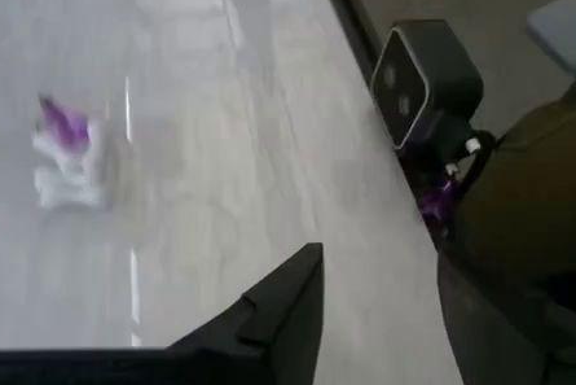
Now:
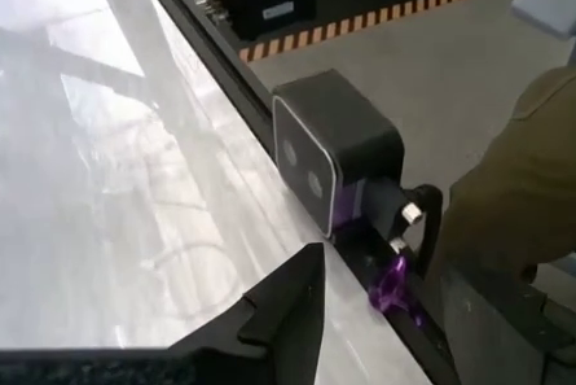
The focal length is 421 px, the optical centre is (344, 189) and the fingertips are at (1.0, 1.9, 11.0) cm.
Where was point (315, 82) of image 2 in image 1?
[428, 25]
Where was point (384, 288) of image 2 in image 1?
[430, 198]
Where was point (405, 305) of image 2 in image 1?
[441, 216]
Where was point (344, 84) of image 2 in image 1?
[450, 33]
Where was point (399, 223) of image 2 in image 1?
[460, 151]
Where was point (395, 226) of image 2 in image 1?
[456, 152]
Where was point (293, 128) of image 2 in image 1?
[400, 57]
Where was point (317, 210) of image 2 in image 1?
[397, 126]
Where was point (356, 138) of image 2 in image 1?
[451, 76]
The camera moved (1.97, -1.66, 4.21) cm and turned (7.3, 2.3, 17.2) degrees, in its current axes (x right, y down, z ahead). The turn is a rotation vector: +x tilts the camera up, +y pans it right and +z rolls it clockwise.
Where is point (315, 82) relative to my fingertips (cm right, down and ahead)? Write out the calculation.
In image 1: (428, 25)
Lens distortion: small
With the camera's turn undone = (428, 25) rotated by (-7.3, -2.3, -17.2) degrees = (366, 70)
Shift in x = 366 − 315 = 51 px
Pixels from centre = 366 − 344 = 22 px
Depth = (focal length × move right − pixels from centre × move ahead) ÷ shift = (421 × 1.97 − 22 × 4.21) ÷ 51 = (829.37 − 92.62) ÷ 51 = 736.75 ÷ 51 = 14.4 cm
Right of the camera = (x − centre x) × depth ÷ focal length = (315 − 344) × 14.4 ÷ 421 = -1.0 cm
Down from the camera = (y − centre y) × depth ÷ focal length = (82 − 189) × 14.4 ÷ 421 = -3.7 cm
From the fingertips = (right, down, depth) − fingertips = (-1.0, -3.7, 14.4) − (1.0, 1.9, 11.0) = (-2.0, -5.6, 3.4) cm
Is that point where the fingertips would close? no
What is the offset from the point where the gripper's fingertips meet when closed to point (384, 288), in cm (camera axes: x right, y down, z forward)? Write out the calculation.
In image 1: (430, 198)
Lens distortion: small
With the camera's turn undone = (430, 198) rotated by (-7.3, -2.3, -17.2) degrees = (420, 228)
Shift in y = 228 − 288 = -60 px
Pixels from centre = 228 − 189 = 39 px
Depth = (focal length × move down − pixels from centre × move ahead) ÷ shift = (421 × (-1.66) − 39 × 4.21) ÷ (-60) = (-698.86 − 164.19) ÷ (-60) = -863.05 ÷ (-60) = 14.4 cm
Right of the camera = (x − centre x) × depth ÷ focal length = (384 − 344) × 14.4 ÷ 421 = 1.4 cm
Down from the camera = (y − centre y) × depth ÷ focal length = (288 − 189) × 14.4 ÷ 421 = 3.4 cm
From the fingertips = (right, down, depth) − fingertips = (1.4, 3.4, 14.4) − (1.0, 1.9, 11.0) = (0.4, 1.5, 3.4) cm
Is that point where the fingertips would close? no
